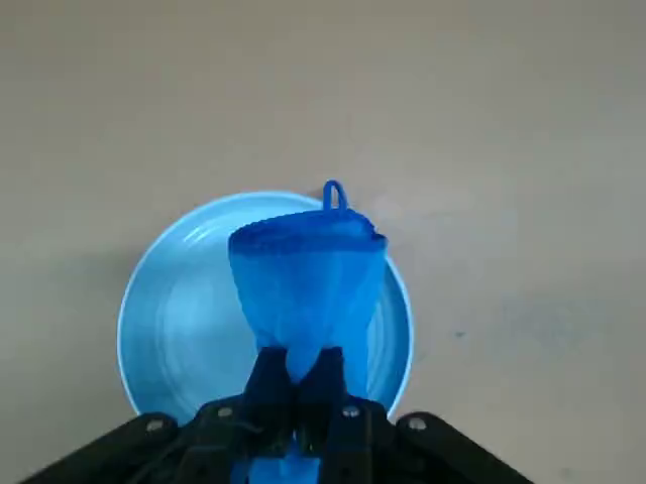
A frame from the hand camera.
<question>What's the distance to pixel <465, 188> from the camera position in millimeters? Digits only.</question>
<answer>297</answer>
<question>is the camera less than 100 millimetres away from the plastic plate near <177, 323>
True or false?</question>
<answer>false</answer>
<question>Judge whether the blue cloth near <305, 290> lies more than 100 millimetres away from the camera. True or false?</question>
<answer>true</answer>
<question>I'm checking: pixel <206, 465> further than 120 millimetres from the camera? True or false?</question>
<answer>false</answer>
